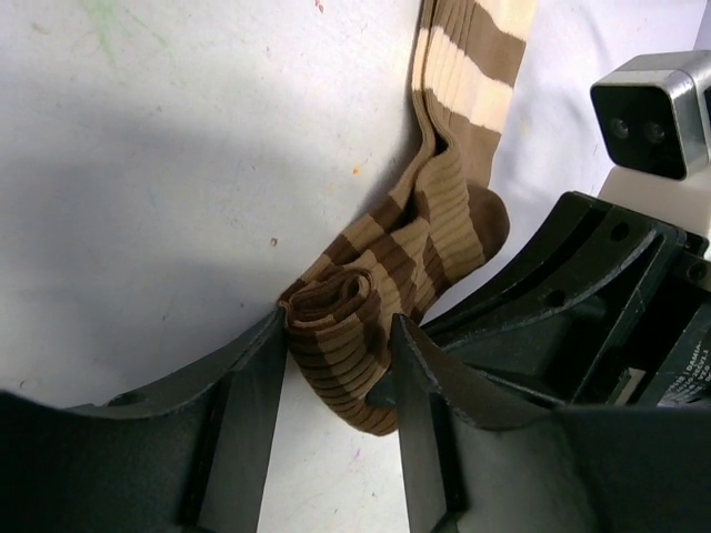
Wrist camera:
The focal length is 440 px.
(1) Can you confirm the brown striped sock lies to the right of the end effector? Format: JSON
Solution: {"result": true}
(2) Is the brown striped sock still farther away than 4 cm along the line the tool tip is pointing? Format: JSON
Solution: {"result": true}
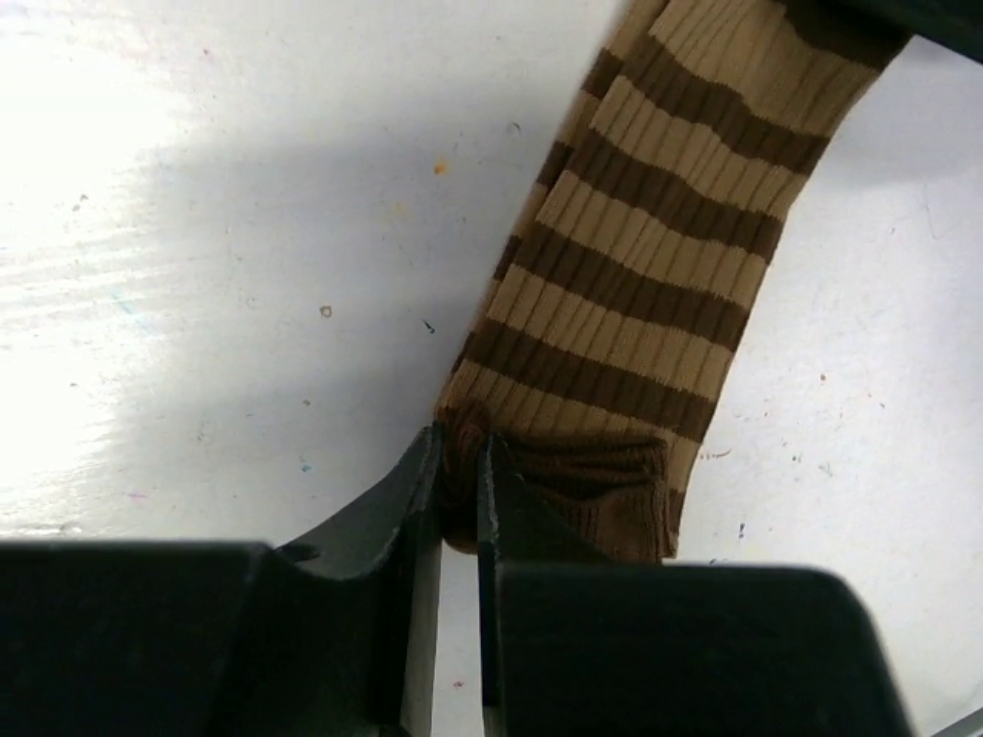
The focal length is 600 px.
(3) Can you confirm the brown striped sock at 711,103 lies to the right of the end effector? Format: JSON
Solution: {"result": true}
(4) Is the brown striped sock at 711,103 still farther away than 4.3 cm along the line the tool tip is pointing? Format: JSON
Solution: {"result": true}
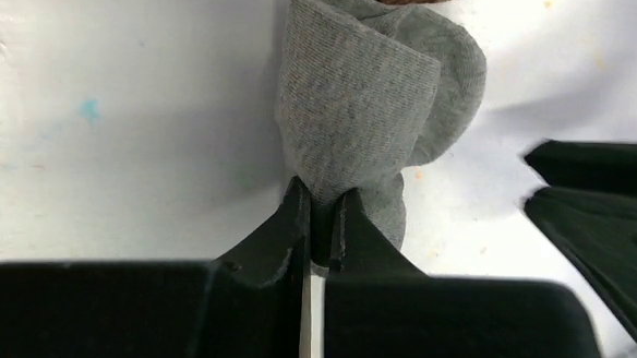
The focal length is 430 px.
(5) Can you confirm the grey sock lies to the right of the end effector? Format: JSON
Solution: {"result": true}
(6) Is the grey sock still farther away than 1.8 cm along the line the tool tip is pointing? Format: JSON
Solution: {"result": false}
